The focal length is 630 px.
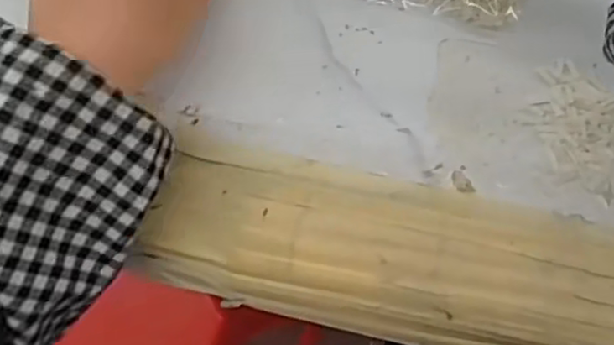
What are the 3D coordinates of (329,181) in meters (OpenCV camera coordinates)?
(0.014, 0.005, 0.344)

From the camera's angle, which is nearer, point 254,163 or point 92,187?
point 92,187

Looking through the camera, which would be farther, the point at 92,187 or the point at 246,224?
the point at 246,224

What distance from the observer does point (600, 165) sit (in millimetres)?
315

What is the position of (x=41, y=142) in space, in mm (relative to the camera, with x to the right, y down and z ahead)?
(-103, -15, 294)

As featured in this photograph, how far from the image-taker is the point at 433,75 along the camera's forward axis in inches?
13.55

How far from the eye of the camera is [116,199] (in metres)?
0.312

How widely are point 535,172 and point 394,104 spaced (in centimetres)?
8.6

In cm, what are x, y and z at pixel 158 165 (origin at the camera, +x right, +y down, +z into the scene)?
(-6.3, -0.5, 31.5)

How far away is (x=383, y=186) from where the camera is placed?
338mm

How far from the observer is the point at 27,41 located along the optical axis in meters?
0.287

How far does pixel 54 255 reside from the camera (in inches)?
12.25

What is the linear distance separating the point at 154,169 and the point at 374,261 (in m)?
0.111

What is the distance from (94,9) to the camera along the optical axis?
0.307 metres

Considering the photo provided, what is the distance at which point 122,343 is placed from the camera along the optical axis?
26.78 inches

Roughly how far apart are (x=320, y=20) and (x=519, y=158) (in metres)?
0.137

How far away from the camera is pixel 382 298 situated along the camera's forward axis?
1.075 feet

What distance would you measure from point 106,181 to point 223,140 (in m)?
0.069

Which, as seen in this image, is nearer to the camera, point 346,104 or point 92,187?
point 92,187

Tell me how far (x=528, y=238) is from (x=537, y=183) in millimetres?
30
